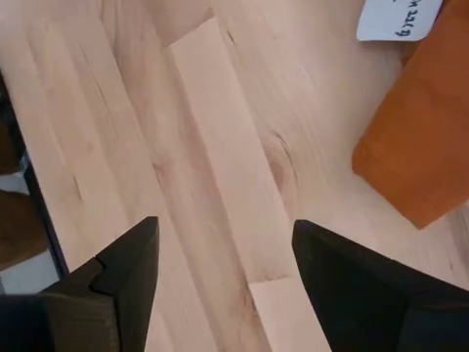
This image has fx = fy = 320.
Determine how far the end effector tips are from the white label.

5.8 inches

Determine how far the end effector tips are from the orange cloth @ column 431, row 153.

4.6 inches

